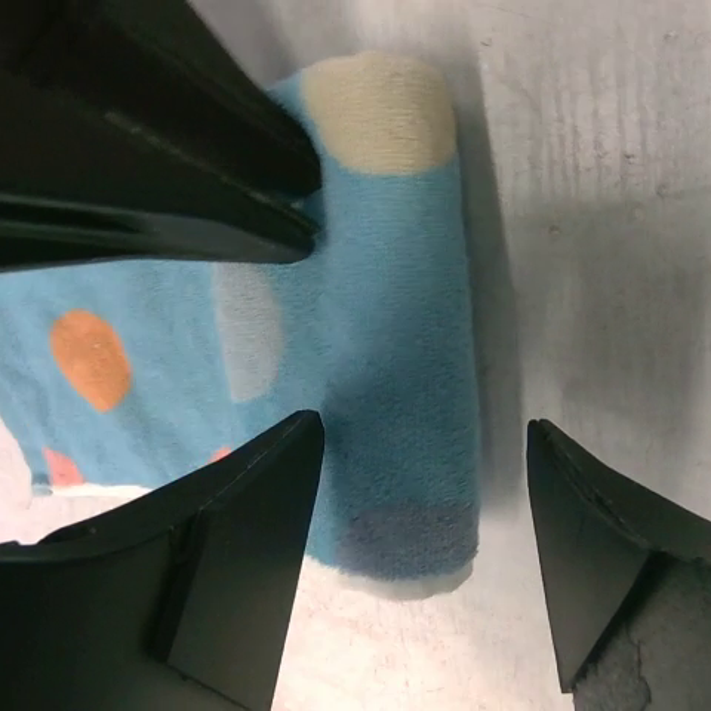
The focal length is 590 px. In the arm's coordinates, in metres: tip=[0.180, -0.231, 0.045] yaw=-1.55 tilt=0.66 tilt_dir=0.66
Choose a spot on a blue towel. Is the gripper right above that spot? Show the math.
Blue towel: at (126, 374)
Spot straight below the gripper: (422, 428)
Offset right in the picture ≈ -0.142 m
Offset up in the picture ≈ -0.018 m, after correcting for the viewing angle (in raw pixels, the point is above the landing spot)
Picture right, in the arm's axes = (cos(yaw), sin(yaw)) = (cos(-1.55), sin(-1.55)) = (0.021, -1.000)
Picture up, in the arm's axes = (-sin(yaw), cos(yaw)) = (1.000, 0.021)
Move = offset right * picture right + offset up * picture up = -0.142 * (0.021, -1.000) + (-0.018) * (1.000, 0.021) = (-0.021, 0.142) m
Target = tip + move = (0.180, -0.231) + (-0.021, 0.142) = (0.159, -0.089) m
Length of the move = sqrt((-0.021)^2 + 0.142^2) = 0.144 m
Lined up (within 0.02 m)? 0.144 >= 0.02, so no
